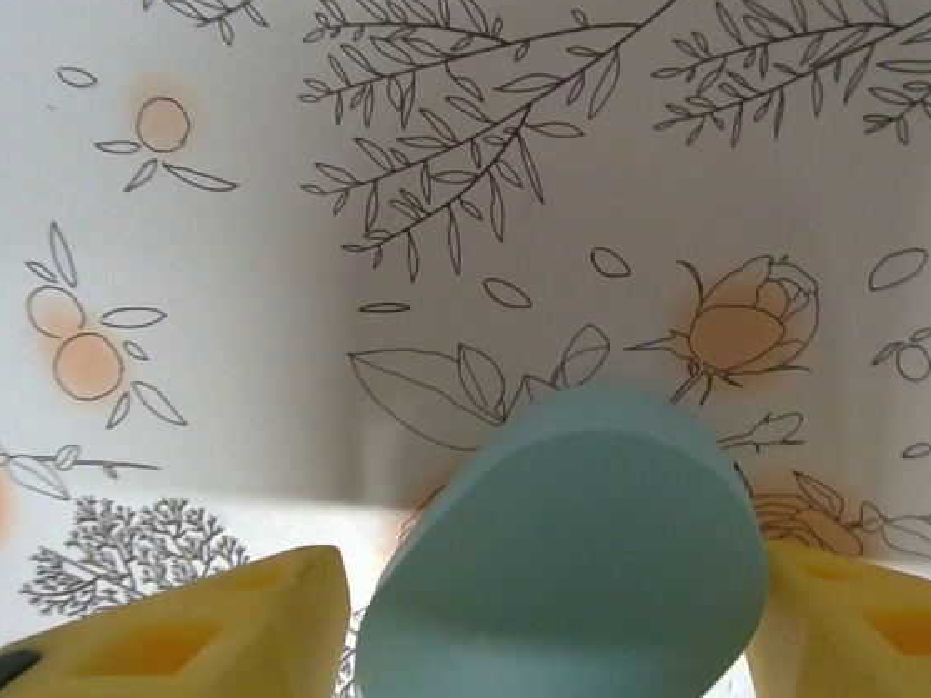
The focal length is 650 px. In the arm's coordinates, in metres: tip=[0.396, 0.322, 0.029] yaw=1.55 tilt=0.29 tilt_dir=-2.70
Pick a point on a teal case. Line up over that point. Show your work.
Teal case: at (572, 558)
Going straight down, the gripper lands at: (542, 572)
Error right in the image ≈ 0.006 m
Error up in the image ≈ 0.012 m
Image right, in the arm's axes = (cos(yaw), sin(yaw)) = (cos(1.55), sin(1.55)) = (0.021, 1.000)
Image up, in the arm's axes = (-sin(yaw), cos(yaw)) = (-1.000, 0.021)
Move = error right · image right + error up · image up = 0.006 · (0.021, 1.000) + 0.012 · (-1.000, 0.021) = (-0.012, 0.006) m
New position = tip + move = (0.396, 0.322) + (-0.012, 0.006) = (0.384, 0.328) m
Distance to move = √((-0.012)² + 0.006²) = 0.013 m
Lined up before moving (within 0.02 m)? 0.013 < 0.02, so yes
